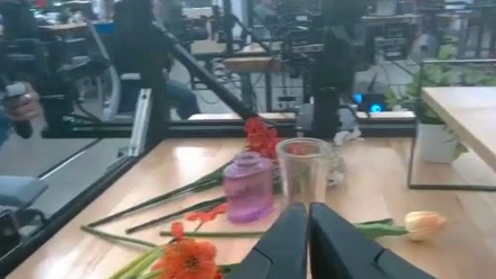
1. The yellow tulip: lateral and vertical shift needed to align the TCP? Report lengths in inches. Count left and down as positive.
-6.1, +5.8
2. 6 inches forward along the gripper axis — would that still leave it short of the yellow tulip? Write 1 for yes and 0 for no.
1
